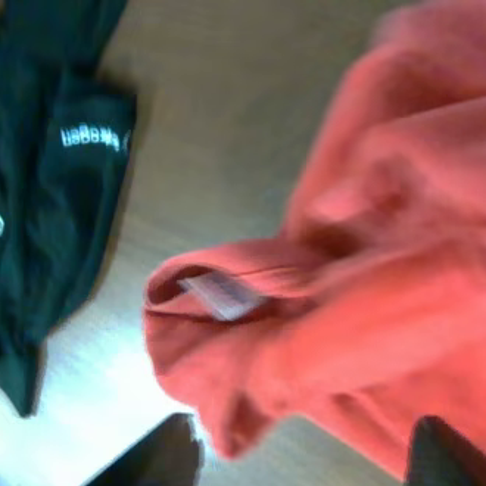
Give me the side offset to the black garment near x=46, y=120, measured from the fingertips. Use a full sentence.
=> Measured left/right from the fingertips, the black garment near x=46, y=120 sits 8.5 inches to the left.
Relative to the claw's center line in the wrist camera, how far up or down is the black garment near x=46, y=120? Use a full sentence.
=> In the wrist camera image, the vertical offset of the black garment near x=46, y=120 from the gripper's pointing line is 0.6 inches up.
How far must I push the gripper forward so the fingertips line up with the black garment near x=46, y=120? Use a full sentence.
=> Along where the gripper points, the separation between its tips and the black garment near x=46, y=120 is 13.3 inches.
